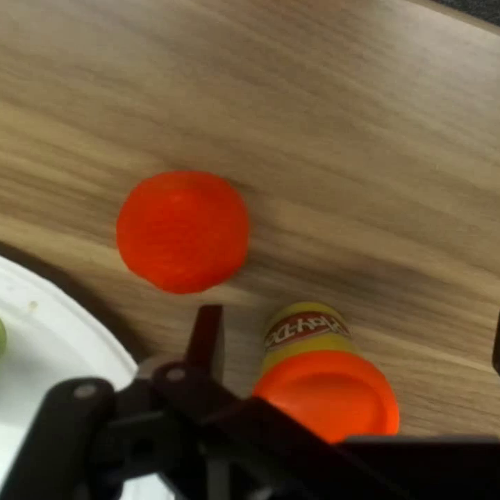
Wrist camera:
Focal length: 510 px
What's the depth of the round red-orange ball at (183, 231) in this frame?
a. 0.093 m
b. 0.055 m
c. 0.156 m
c.

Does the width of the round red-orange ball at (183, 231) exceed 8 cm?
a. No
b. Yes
a.

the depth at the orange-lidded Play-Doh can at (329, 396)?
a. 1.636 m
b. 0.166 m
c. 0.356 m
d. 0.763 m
b.

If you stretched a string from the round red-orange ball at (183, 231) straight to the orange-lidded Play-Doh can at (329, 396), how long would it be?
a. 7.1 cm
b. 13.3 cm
a.

